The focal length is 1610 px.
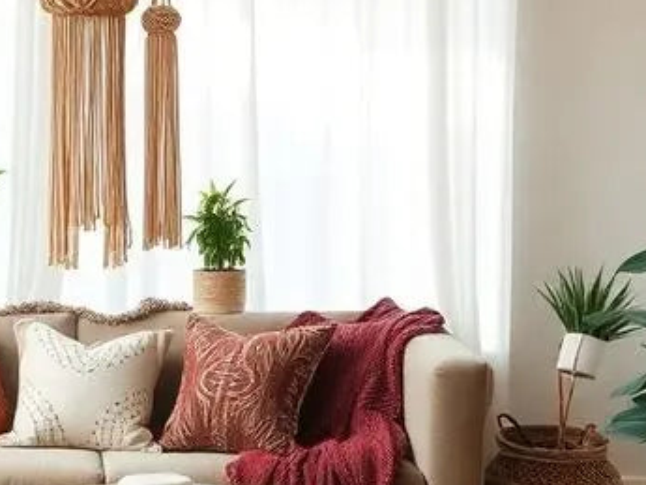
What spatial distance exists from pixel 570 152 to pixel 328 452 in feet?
5.39

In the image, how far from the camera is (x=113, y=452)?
14.7ft

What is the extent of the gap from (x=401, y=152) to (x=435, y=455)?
1330 millimetres

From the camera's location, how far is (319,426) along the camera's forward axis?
186 inches

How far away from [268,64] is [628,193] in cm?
128

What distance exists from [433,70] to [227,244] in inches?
36.2

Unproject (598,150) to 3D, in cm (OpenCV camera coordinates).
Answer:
(90, -30, 556)

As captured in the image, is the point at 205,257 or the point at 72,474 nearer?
the point at 72,474

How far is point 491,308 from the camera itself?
5435 mm

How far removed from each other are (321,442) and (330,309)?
2.70ft

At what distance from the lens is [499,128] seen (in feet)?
17.7

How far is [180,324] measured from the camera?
4941mm

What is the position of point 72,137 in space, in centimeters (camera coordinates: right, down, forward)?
(-55, -23, 354)

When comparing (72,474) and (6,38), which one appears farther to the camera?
(6,38)

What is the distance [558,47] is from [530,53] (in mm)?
105

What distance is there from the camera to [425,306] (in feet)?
17.3

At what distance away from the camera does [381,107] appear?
17.6 ft

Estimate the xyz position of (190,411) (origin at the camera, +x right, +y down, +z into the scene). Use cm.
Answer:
(-37, 48, 455)

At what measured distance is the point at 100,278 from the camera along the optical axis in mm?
5279

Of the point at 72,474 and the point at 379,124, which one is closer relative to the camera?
the point at 72,474

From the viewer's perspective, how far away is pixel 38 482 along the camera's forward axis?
13.8 feet
